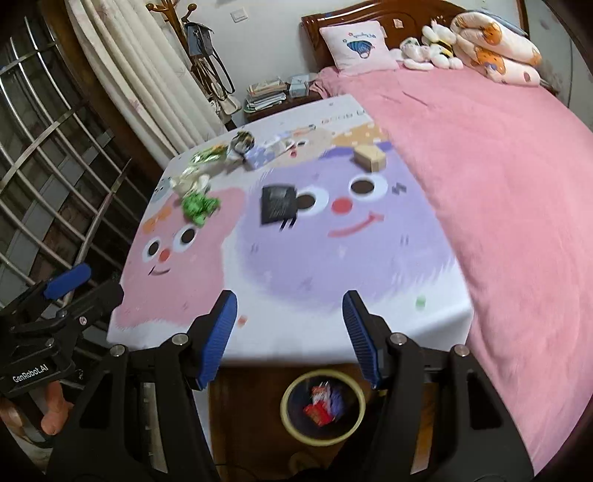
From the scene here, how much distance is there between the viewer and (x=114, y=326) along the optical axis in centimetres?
39.5

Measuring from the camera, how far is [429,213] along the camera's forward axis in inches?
12.72

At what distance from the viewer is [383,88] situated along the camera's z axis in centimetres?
91.2

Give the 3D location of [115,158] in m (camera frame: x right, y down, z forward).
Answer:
(-0.836, -0.359, 0.781)

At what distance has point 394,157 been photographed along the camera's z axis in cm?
40.6

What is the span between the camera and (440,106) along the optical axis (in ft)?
2.355

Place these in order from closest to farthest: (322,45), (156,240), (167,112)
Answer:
(156,240), (167,112), (322,45)

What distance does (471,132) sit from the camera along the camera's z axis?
0.584 metres

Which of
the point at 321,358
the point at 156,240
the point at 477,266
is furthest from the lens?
the point at 156,240

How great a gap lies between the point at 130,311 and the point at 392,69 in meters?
1.700

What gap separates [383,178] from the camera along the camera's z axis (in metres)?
0.388

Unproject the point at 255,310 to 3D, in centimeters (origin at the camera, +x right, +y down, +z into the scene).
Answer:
(-5.9, 11.5, 33.6)

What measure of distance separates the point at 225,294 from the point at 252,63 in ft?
5.800

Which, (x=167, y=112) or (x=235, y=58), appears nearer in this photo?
(x=167, y=112)

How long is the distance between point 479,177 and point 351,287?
549mm

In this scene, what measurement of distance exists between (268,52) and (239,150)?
1351 millimetres

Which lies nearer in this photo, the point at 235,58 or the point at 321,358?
the point at 321,358

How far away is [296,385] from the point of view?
0.587m

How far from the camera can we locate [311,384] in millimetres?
640

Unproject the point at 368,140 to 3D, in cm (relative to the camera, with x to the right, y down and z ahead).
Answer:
(16.7, -21.2, 45.9)

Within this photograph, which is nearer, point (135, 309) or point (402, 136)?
point (135, 309)

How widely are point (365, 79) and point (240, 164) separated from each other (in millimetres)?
1002

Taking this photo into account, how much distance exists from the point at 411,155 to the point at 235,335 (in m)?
0.662
